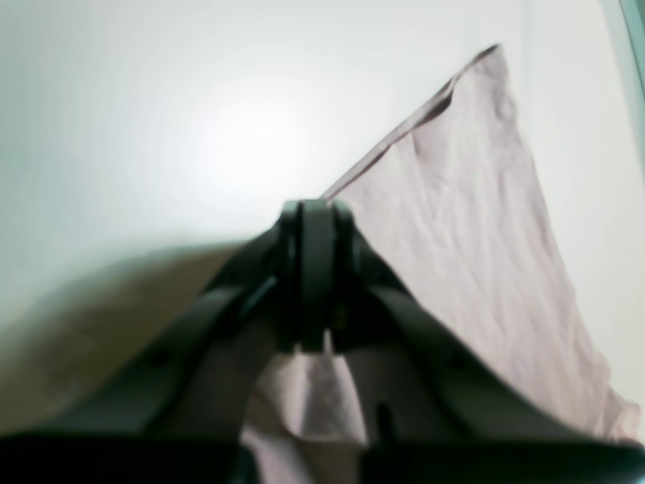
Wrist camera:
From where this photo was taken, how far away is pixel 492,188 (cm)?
28
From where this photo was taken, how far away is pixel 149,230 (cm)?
15
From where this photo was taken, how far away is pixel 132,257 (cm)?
14
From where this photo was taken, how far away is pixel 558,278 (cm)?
33
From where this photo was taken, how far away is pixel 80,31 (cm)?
13
